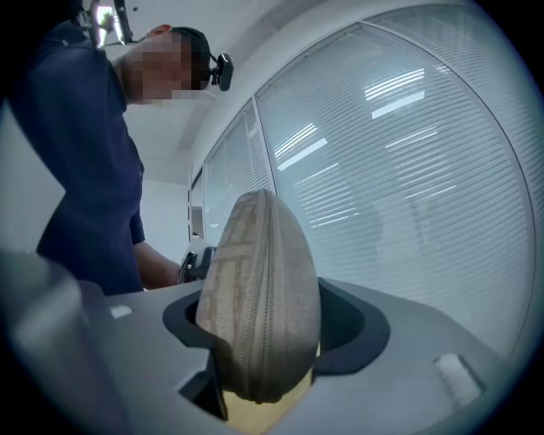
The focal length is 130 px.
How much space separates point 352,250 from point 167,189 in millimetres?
2701

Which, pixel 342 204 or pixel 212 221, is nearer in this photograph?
pixel 342 204

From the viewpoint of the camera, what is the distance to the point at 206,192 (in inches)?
59.30

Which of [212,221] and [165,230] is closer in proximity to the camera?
[212,221]

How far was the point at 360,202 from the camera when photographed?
400 mm

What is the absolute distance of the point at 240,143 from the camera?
1.027 meters

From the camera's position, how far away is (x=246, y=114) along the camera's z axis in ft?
3.284

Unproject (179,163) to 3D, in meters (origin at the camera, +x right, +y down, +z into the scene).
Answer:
(-1.850, -1.044, 2.111)

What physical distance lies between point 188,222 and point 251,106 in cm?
205.9

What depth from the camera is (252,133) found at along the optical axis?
0.905 m

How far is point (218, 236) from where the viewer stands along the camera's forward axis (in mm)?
1180

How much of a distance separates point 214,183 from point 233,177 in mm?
436

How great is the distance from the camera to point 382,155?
34.3 cm

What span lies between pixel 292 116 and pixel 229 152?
0.769 meters

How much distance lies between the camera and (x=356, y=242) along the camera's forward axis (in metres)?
0.401

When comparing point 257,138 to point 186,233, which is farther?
point 186,233

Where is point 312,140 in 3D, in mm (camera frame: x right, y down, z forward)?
(190, -361, 546)
